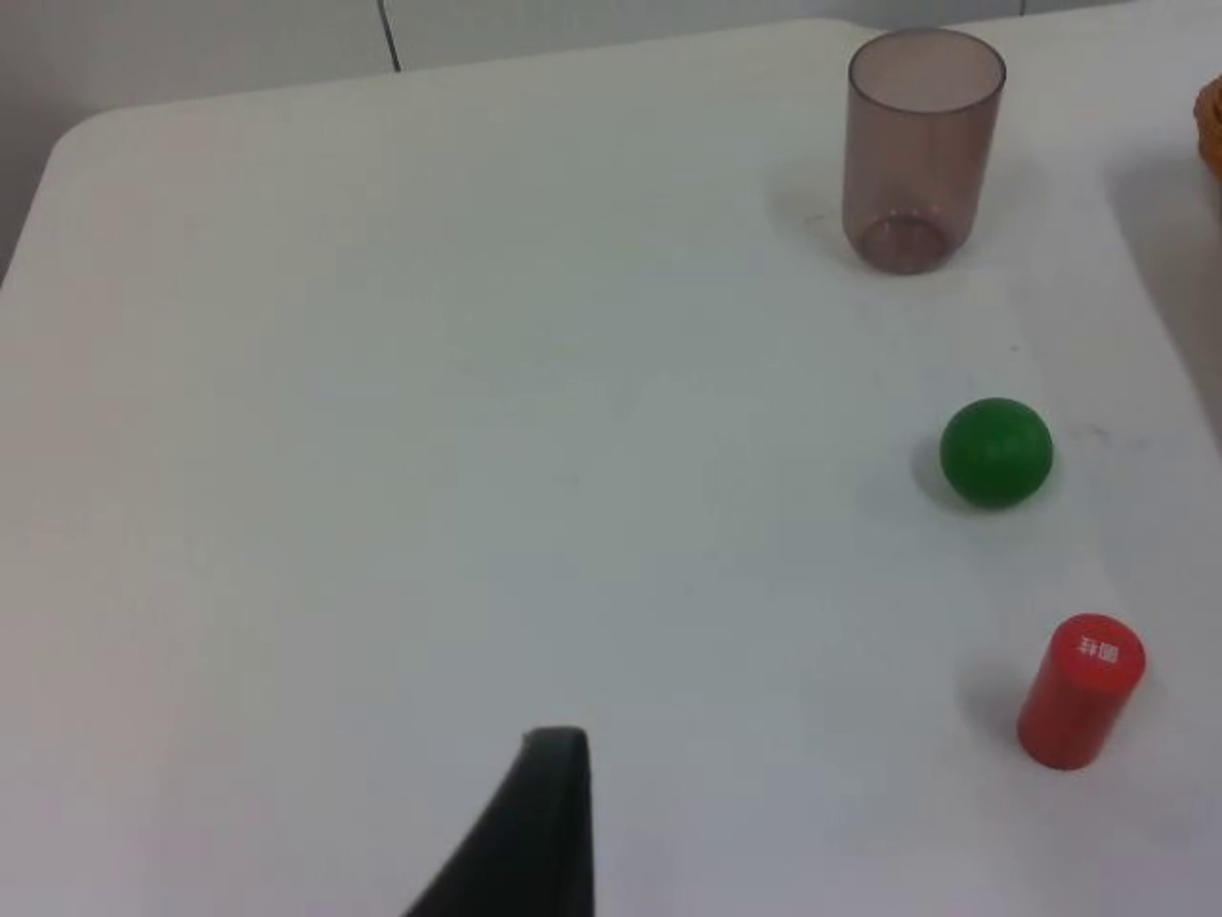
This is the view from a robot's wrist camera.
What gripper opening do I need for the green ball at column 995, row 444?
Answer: 1.7in
